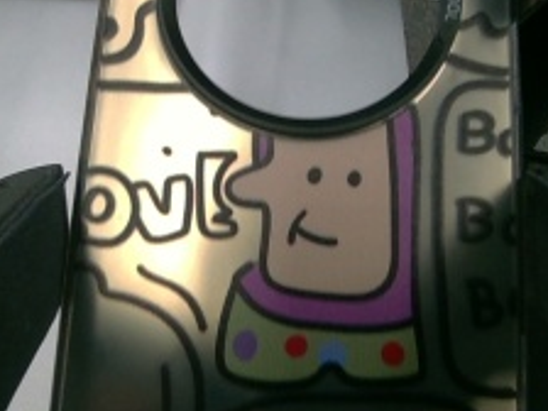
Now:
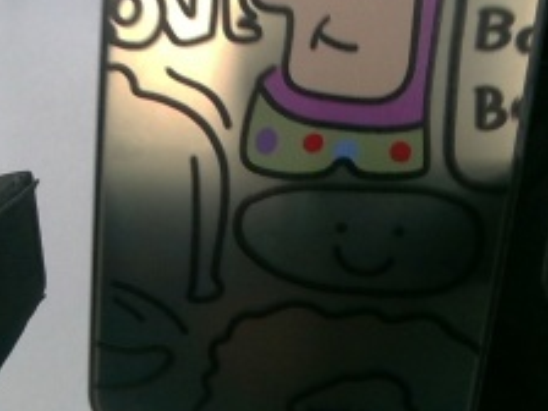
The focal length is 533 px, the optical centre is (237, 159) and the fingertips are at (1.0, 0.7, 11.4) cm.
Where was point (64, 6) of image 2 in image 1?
[43, 106]
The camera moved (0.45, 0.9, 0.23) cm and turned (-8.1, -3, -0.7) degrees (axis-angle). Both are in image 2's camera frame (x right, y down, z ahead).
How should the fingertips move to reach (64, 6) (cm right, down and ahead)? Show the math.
Same point in image 1: (43, 106)
Lens distortion: small
With the camera's turn undone = (43, 106) rotated by (8.1, 3, 0.7) degrees = (71, 28)
Shift in y = 28 − 6 = 22 px
Pixels from centre = 28 − 159 = -131 px
Depth = (focal length × move down − pixels from centre × move ahead) ÷ shift = (533 × 0.9 − (-131) × 0.23) ÷ 22 = (479.7 − (-30.13)) ÷ 22 = 509.83 ÷ 22 = 23.2 cm
Right of the camera = (x − centre x) × depth ÷ focal length = (64 − 237) × 23.2 ÷ 533 = -7.5 cm
Down from the camera = (y − centre y) × depth ÷ focal length = (6 − 159) × 23.2 ÷ 533 = -6.7 cm
From the fingertips = (right, down, depth) − fingertips = (-7.5, -6.7, 23.2) − (1.0, 0.7, 11.4) = (-8.5, -7.4, 11.8) cm
Is that point where the fingertips would close? no
